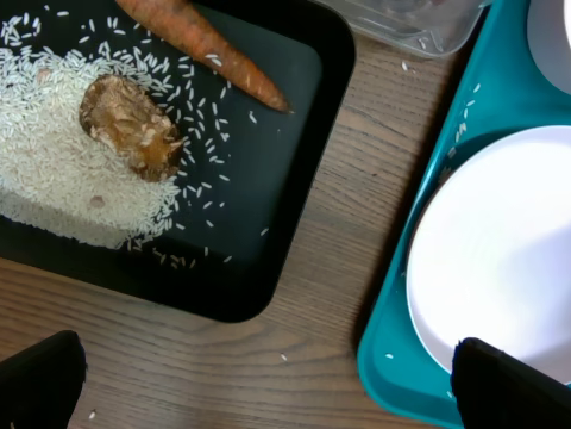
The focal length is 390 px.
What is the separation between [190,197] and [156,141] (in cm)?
4.4

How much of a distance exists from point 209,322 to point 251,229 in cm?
7.4

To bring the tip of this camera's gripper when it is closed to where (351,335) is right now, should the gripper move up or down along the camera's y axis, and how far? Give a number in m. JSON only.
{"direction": "down", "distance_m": 0.055}

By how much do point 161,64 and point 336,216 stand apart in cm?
15.0

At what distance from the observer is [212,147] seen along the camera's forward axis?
0.818ft

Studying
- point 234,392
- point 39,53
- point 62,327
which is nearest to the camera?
point 39,53

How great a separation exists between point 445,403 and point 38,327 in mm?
305

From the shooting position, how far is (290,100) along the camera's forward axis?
250 millimetres

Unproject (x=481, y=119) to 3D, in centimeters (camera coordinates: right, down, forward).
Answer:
(13.2, -6.4, 26.6)

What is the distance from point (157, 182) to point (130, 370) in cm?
13.8

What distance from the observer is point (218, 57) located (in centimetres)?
22.3

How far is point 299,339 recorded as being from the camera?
282mm

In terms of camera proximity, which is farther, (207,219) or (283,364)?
(283,364)

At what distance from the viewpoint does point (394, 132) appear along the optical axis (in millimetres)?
264

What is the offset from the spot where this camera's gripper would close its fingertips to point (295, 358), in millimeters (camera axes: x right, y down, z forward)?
(12, 72, 190)

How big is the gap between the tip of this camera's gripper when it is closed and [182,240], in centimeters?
17.6

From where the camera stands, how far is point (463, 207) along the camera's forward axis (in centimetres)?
27.0

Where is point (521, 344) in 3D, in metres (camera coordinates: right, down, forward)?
(0.177, 0.098, 0.295)

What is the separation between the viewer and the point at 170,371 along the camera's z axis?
276mm

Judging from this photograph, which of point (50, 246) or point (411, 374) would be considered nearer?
point (50, 246)

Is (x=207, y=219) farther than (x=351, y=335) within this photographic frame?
No

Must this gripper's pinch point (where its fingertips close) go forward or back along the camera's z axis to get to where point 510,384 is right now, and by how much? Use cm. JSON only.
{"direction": "back", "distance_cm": 2.0}

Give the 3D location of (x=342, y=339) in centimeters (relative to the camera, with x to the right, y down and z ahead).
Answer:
(4.1, 9.1, 28.6)

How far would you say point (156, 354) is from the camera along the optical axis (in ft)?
0.896

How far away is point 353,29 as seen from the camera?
246 millimetres

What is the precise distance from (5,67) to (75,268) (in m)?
0.132

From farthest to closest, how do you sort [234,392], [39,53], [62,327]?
[234,392]
[62,327]
[39,53]
